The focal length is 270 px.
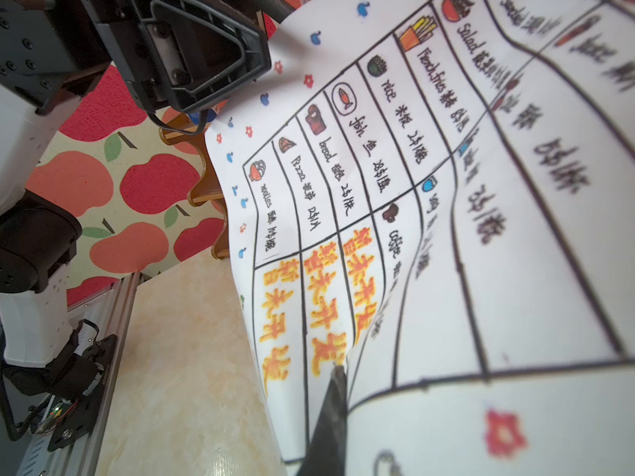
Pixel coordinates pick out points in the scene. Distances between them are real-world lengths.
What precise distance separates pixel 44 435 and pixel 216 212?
0.543m

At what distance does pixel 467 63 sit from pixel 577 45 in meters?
0.046

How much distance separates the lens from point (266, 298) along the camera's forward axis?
0.135 m

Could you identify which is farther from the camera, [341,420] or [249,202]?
[249,202]

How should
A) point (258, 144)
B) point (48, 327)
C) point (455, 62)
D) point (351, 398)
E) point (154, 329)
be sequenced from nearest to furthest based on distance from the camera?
point (351, 398)
point (455, 62)
point (258, 144)
point (48, 327)
point (154, 329)

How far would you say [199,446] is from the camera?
43.4 centimetres

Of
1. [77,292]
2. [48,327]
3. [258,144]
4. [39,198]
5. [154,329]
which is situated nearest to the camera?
[258,144]

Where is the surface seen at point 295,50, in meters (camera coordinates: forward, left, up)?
(0.139, 0.011, 0.092)

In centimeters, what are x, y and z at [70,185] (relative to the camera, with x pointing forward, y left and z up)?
(69.5, 58.5, 11.8)

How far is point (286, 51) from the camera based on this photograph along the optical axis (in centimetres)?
14.1

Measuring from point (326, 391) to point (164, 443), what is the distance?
50.8 centimetres

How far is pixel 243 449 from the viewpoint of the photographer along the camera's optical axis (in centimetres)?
40.7

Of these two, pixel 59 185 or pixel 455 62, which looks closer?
pixel 455 62

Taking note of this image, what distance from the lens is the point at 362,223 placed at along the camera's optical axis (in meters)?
0.118

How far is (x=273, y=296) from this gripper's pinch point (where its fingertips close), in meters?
0.054

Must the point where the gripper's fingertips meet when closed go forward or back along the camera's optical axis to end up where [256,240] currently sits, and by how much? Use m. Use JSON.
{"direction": "forward", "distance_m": 0.056}

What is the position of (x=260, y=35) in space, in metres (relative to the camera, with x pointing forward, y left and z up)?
(0.125, 0.026, 0.088)

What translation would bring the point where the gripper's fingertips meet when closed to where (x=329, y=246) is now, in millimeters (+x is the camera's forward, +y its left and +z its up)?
(30, 4, 44)

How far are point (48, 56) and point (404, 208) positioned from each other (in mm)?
252

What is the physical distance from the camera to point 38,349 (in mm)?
449

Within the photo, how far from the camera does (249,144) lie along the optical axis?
0.523 feet

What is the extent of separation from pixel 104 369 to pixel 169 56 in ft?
2.228

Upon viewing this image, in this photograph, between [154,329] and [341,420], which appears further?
[154,329]

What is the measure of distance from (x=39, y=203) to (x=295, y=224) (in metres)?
0.383

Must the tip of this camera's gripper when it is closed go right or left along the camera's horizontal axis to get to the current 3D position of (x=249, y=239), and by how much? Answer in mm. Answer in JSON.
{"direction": "left", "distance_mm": 48}

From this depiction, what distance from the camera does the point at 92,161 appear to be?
0.685 meters

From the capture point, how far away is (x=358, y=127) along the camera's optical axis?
0.127 meters
